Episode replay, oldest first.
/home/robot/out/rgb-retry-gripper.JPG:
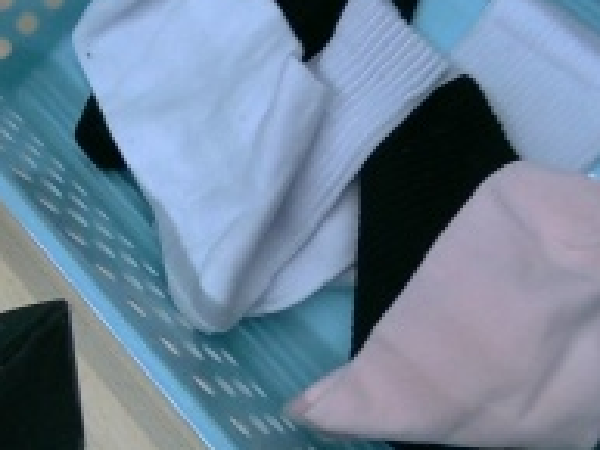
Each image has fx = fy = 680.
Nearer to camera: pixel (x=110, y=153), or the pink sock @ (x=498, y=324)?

the pink sock @ (x=498, y=324)

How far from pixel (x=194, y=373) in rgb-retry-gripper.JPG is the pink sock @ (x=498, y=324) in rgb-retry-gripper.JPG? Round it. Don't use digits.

nine centimetres

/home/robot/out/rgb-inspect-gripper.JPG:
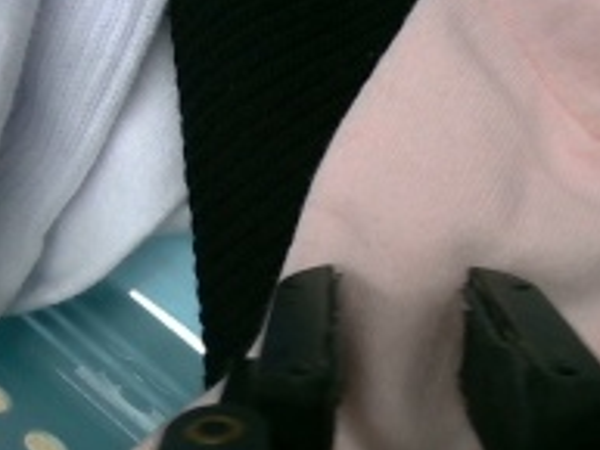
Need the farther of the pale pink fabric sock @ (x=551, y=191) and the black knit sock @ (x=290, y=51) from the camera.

the black knit sock

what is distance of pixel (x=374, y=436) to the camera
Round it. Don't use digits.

nine centimetres

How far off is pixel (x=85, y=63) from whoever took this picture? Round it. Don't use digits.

twelve centimetres

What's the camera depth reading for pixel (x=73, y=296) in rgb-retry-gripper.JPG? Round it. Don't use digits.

twenty-seven centimetres

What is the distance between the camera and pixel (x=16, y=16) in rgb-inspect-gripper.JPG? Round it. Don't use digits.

eleven centimetres

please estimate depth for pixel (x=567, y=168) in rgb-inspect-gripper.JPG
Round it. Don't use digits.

ten centimetres

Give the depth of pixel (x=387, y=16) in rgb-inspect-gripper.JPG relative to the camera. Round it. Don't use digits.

twelve centimetres

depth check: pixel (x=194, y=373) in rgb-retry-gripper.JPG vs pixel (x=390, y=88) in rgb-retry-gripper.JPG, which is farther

pixel (x=390, y=88) in rgb-retry-gripper.JPG

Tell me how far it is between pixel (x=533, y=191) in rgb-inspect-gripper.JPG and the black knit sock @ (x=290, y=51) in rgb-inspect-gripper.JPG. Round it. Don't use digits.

five centimetres

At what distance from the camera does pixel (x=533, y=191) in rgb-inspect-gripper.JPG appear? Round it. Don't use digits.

nine centimetres

